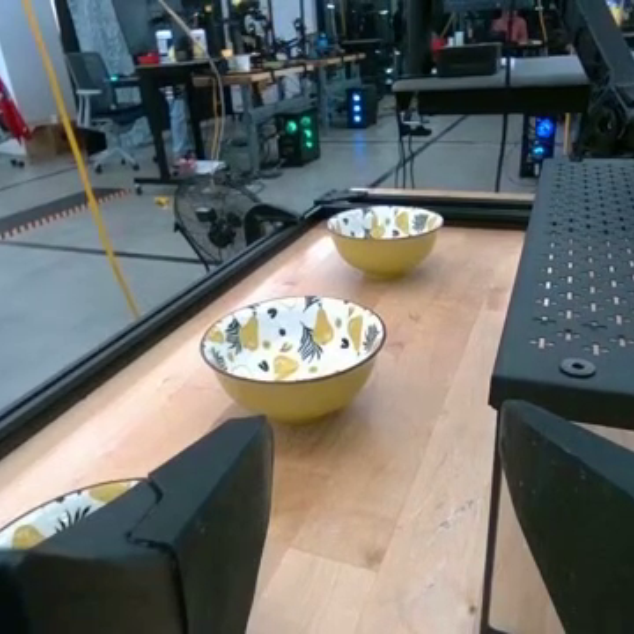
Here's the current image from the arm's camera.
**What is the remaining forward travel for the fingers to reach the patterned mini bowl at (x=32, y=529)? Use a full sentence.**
The patterned mini bowl at (x=32, y=529) lies ahead of the gripper tips, along the gripper axis, by 0.108 metres.

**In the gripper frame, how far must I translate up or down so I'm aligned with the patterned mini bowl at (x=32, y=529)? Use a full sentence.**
The up/down offset of the patterned mini bowl at (x=32, y=529) from the tool axis, in the gripper's own frame, is 0.117 metres down.

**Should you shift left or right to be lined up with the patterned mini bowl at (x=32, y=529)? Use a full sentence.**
The side of the gripper that the patterned mini bowl at (x=32, y=529) is on is the left.

